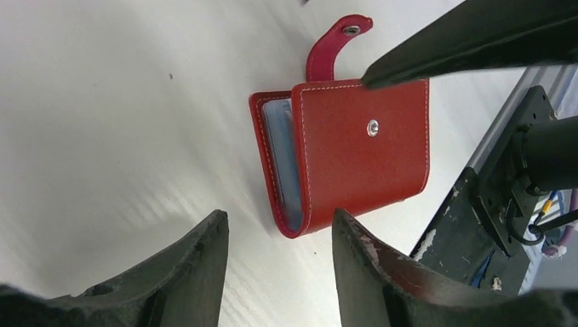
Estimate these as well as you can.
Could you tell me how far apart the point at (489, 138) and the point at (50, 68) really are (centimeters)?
Estimated: 33 cm.
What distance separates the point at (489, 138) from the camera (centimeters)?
The camera is 33 cm from the point at (489, 138).
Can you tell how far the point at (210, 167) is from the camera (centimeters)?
That's 17 cm.
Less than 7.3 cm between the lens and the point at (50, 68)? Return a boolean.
false
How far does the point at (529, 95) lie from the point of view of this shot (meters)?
Around 0.38 m.
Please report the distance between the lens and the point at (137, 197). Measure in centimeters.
15 cm or so.
